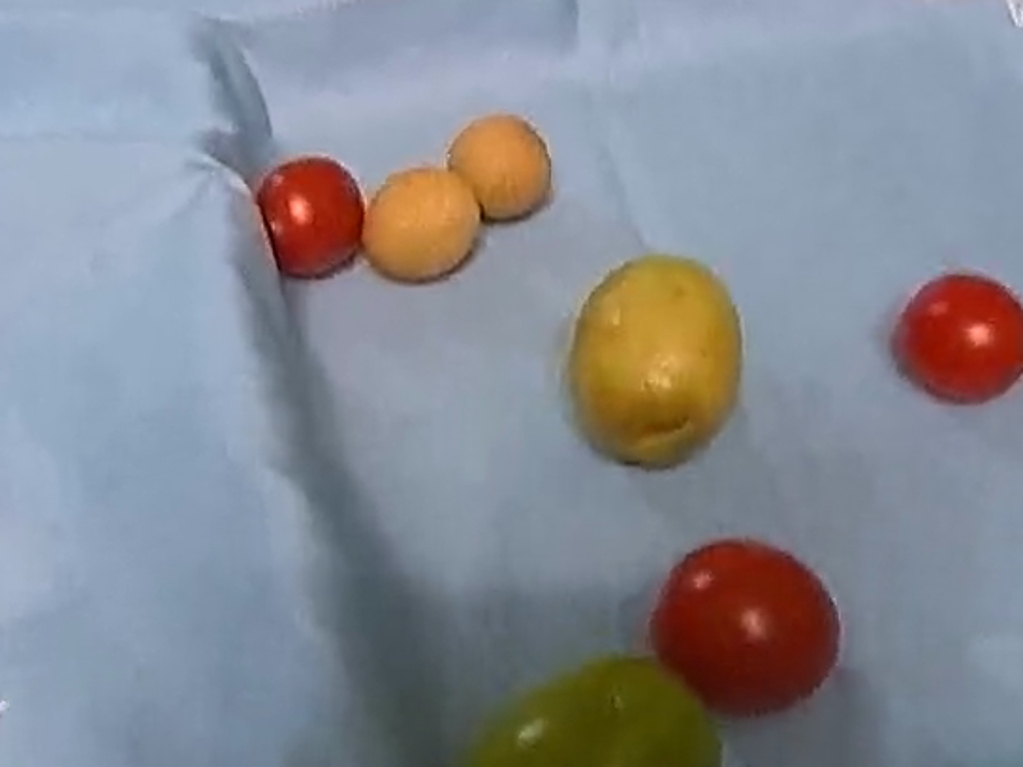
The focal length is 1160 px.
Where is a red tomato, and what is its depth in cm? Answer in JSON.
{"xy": [747, 623], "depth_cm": 18.9}
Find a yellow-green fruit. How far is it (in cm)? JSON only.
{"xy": [657, 358], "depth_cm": 21.9}
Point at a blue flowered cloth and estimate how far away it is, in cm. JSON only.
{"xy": [76, 506], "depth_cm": 21.5}
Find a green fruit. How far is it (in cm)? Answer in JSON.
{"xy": [580, 766], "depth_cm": 16.8}
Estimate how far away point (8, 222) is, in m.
0.24
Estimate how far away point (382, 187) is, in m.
0.26
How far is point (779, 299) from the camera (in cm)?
27.0
